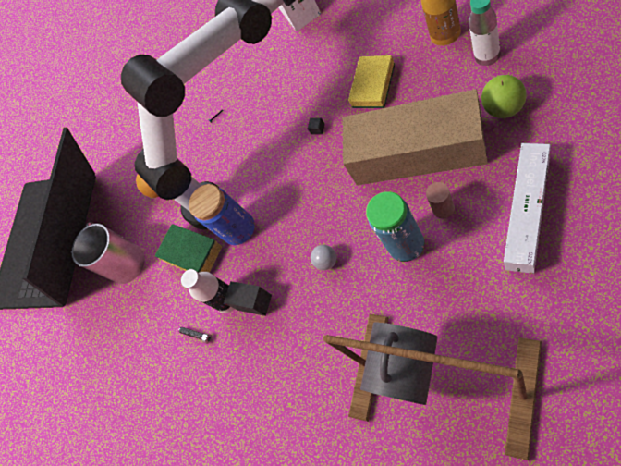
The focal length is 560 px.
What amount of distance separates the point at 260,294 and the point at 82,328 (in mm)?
408

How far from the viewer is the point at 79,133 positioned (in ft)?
4.367

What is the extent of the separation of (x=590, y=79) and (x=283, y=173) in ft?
1.795

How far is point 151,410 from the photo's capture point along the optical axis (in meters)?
0.981

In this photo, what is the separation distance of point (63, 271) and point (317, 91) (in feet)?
2.034

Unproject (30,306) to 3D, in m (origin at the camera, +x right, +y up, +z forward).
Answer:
(-0.582, -0.153, 1.161)

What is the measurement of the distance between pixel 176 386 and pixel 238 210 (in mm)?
326

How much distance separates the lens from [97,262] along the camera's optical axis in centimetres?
101.5

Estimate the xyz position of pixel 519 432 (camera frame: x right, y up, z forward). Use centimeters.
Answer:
(28.0, -26.6, 75.7)

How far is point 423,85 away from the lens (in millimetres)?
1034

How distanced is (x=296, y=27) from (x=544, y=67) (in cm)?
51.0

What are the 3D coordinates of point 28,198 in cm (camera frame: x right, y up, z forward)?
(-65.4, 8.0, 129.2)

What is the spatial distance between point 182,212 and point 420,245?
46.5 cm

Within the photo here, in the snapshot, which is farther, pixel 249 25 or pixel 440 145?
pixel 249 25

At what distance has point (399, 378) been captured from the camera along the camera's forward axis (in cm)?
71.1

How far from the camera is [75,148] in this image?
1.122 m

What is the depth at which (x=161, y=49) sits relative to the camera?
134.0cm

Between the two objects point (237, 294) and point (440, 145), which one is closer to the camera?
point (440, 145)

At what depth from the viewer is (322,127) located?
107.2 cm

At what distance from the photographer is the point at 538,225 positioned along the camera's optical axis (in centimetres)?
82.4
